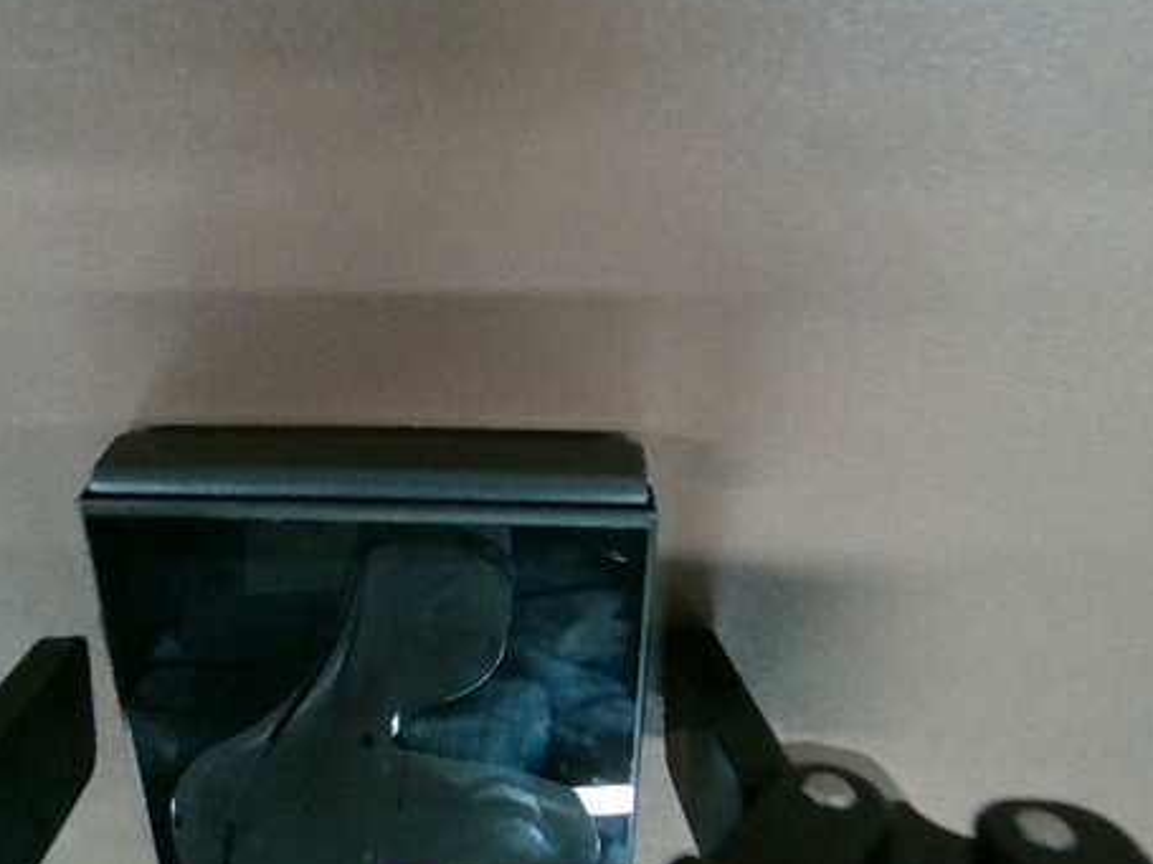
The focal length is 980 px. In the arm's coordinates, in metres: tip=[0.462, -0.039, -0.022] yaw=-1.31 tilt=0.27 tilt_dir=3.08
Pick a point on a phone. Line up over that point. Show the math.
Phone: at (368, 660)
Where the gripper would land: (380, 652)
Error right in the picture ≈ 0.003 m
Error up in the picture ≈ 0.024 m
Picture right, in the arm's axes = (cos(yaw), sin(yaw)) = (cos(-1.31), sin(-1.31)) = (0.258, -0.966)
Picture up, in the arm's axes = (-sin(yaw), cos(yaw)) = (0.966, 0.258)
Move = error right × picture right + error up × picture up = 0.003 × (0.258, -0.966) + 0.024 × (0.966, 0.258) = (0.024, 0.003) m
Goal = tip + move = (0.462, -0.039) + (0.024, 0.003) = (0.486, -0.036) m
Distance to move = √(0.024² + 0.003²) = 0.024 m
Already lined up (within 0.02 m)? 0.024 ≥ 0.02, so no
